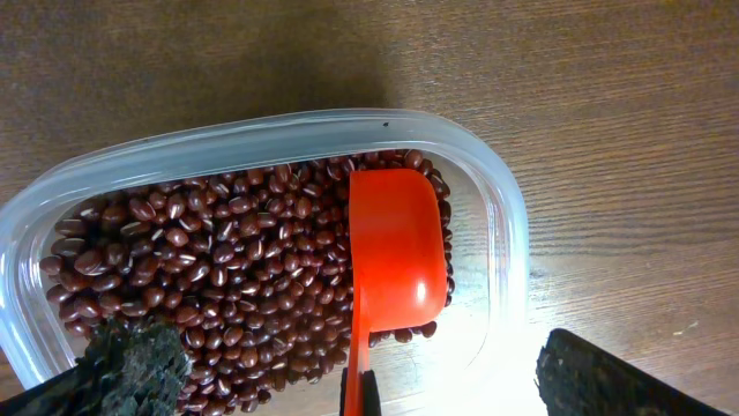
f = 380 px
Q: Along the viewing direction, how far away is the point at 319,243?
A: 13.8 cm
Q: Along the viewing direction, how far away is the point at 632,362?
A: 24.7 cm
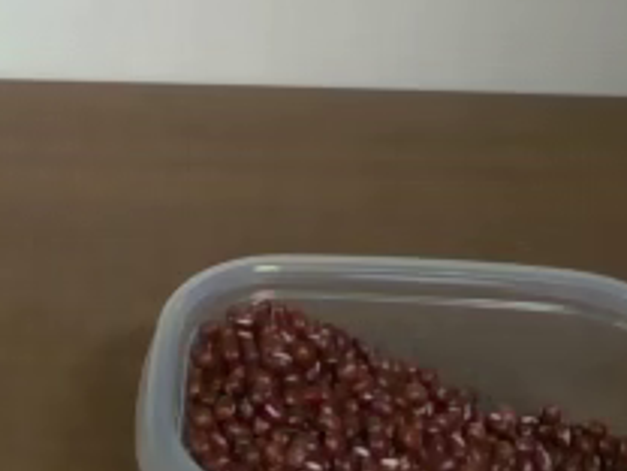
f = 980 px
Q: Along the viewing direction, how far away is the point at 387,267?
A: 32.5 cm
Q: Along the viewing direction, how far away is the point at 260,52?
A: 61.9 cm
